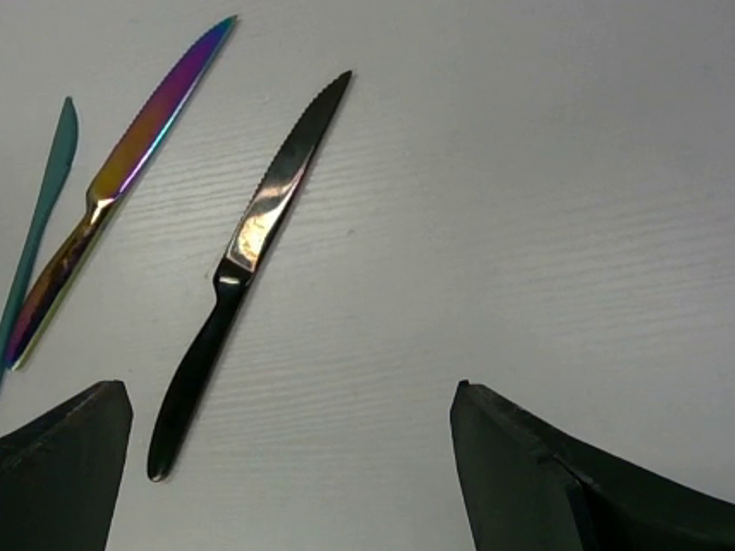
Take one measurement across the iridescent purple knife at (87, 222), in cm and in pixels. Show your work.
Real span ≈ 20.0 cm
Opposite edges: (5, 355), (208, 31)
Span in the image = √((208 - 5)² + (355 - 31)²) = 382 px
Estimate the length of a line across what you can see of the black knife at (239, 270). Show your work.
Real span ≈ 20.1 cm
Opposite edges: (147, 470), (322, 91)
Span in the image = √((322 - 147)² + (470 - 91)²) = 417 px
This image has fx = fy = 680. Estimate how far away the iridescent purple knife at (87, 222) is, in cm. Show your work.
Distance from the camera = focal length × real span / span in the image = 680 × 20.0 / 382 = 35.6 cm
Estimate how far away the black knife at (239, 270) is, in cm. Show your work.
Distance from the camera = focal length × real span / span in the image = 680 × 20.1 / 417 = 32.8 cm
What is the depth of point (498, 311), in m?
0.289
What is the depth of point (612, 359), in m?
0.274
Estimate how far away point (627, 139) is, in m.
0.276
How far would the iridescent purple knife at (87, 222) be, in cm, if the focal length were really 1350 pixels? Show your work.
Distance from the camera = focal length × real span / span in the image = 1350 × 20.0 / 382 = 70.7 cm
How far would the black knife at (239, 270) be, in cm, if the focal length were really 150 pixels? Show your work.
Distance from the camera = focal length × real span / span in the image = 150 × 20.1 / 417 = 7.2 cm
